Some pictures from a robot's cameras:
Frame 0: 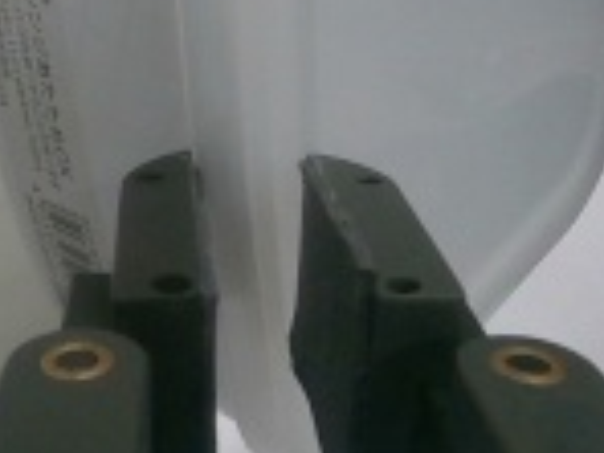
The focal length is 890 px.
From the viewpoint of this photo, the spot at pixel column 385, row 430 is 85 millimetres away.
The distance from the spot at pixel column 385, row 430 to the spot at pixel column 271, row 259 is 47 millimetres.
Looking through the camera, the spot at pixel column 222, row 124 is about 118 millimetres away.
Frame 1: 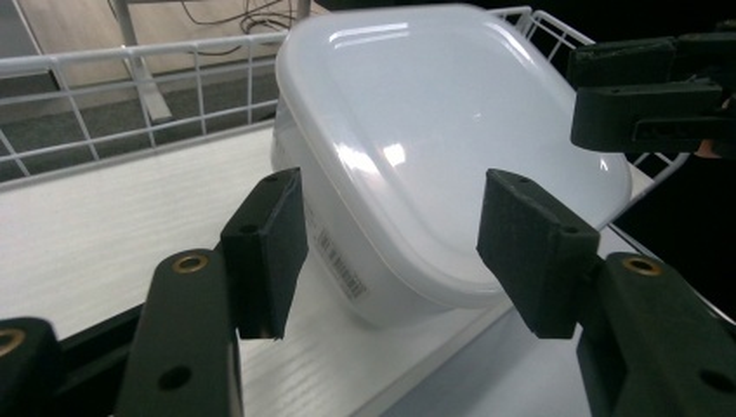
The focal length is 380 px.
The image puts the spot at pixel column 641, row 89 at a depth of 143 millimetres.
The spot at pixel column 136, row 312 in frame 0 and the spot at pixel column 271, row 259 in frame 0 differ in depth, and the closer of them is the spot at pixel column 136, row 312 in frame 0.
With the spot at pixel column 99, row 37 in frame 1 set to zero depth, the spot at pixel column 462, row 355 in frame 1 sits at -1183 millimetres.
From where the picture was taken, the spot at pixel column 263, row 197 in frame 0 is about 123 millimetres away.
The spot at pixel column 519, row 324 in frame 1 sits 404 millimetres from the camera.
